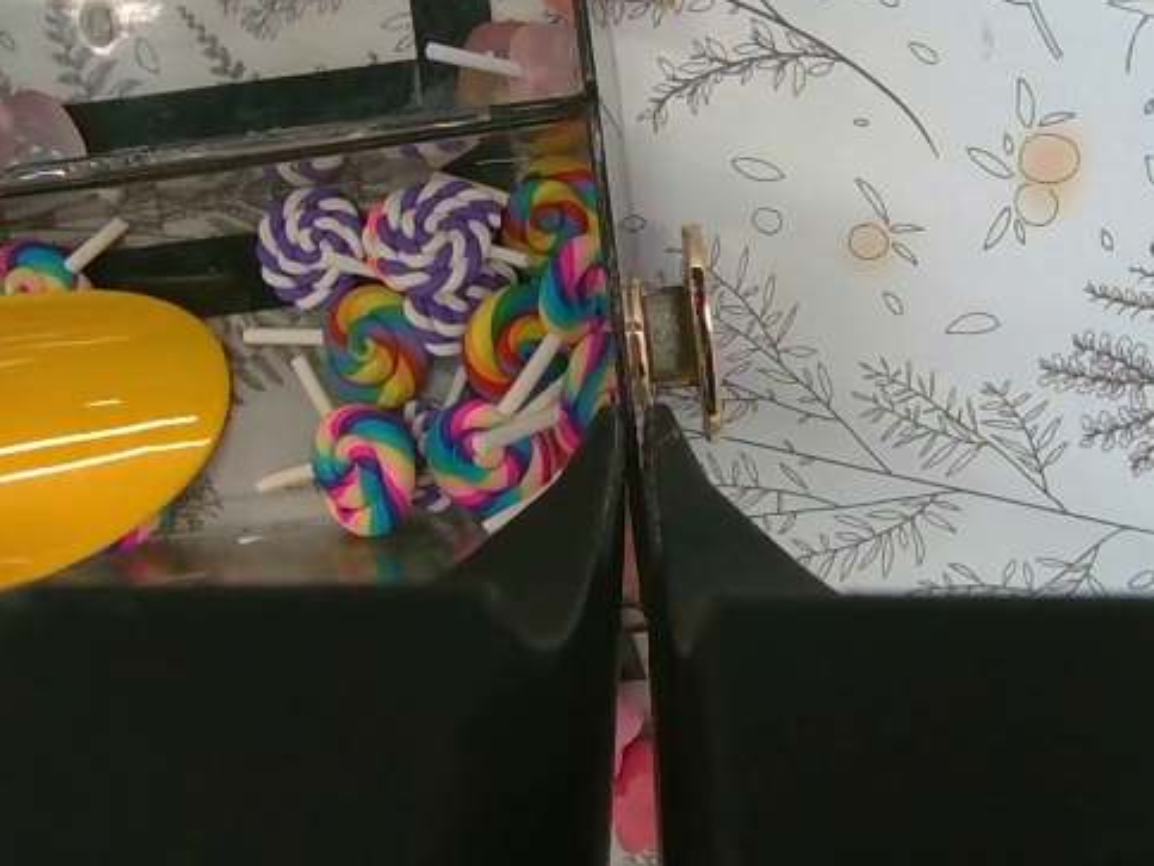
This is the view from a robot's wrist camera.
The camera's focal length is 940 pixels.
depth to the lollipop at (313, 230) ... 19.0 cm.
the lollipop at (313, 230) real width ... 2.4 cm.
distance between the orange scoop at (48, 421) and the lollipop at (313, 230) ... 5.9 cm.
